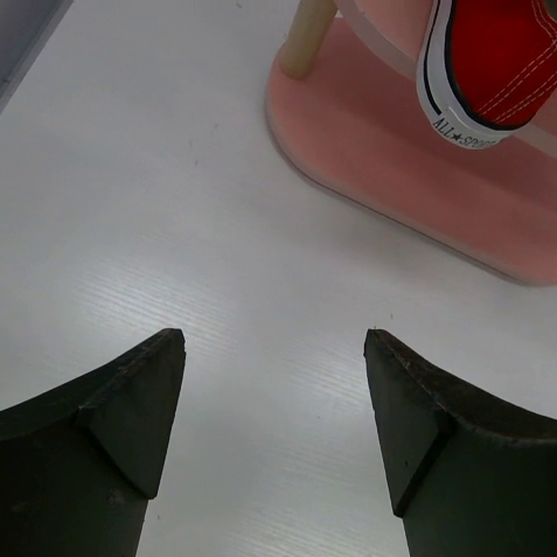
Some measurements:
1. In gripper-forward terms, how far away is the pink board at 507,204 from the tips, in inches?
Approx. 10.6 in.
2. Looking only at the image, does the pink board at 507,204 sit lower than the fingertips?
No.
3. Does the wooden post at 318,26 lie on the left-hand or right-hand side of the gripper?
Right.
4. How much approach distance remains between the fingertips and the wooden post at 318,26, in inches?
Approx. 11.9 in.
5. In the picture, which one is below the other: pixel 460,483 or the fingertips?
Pixel 460,483.
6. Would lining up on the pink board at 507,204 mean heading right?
Yes.
